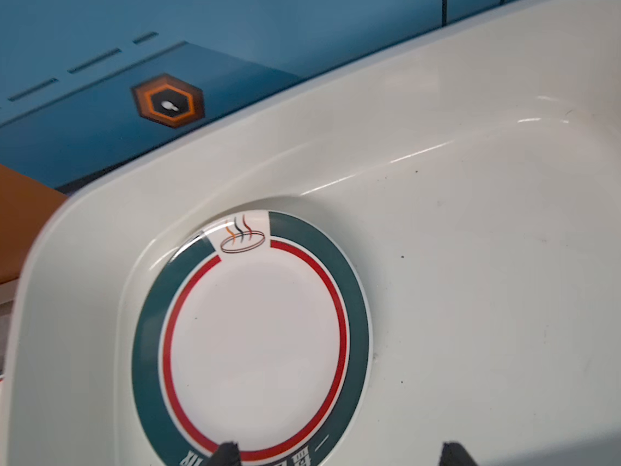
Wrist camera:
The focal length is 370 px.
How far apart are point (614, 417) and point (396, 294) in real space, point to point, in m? 0.151 m
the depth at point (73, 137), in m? 0.274 m
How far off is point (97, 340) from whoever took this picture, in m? 0.308 m
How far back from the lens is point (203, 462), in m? 0.265 m
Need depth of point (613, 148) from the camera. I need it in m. 0.243 m
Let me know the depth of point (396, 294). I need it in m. 0.272 m
